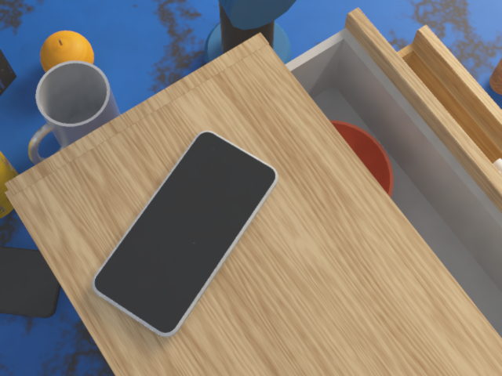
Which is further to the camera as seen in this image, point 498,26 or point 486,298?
point 498,26

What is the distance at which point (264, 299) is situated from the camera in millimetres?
548

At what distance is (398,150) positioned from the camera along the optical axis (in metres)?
0.697

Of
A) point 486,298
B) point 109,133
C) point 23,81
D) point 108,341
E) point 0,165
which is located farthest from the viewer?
point 23,81

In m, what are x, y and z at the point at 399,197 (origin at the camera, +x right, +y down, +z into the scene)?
(0.138, 0.008, 0.704)

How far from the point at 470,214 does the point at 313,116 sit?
0.162 m

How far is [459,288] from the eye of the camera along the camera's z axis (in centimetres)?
55.1

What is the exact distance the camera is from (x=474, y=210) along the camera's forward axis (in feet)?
2.060

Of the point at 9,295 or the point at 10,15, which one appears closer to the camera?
the point at 9,295

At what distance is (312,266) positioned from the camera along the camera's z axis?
21.93 inches

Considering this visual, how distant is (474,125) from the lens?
0.779 m

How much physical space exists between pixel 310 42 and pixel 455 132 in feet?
1.151

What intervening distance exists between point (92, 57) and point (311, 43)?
0.261 m

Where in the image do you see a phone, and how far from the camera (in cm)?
(185,233), 55.7 cm

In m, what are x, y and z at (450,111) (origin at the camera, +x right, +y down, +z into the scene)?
(0.213, -0.081, 0.805)

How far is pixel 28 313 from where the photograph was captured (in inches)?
31.42

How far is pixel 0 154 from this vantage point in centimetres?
78.4

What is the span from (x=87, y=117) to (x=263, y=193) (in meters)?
0.382
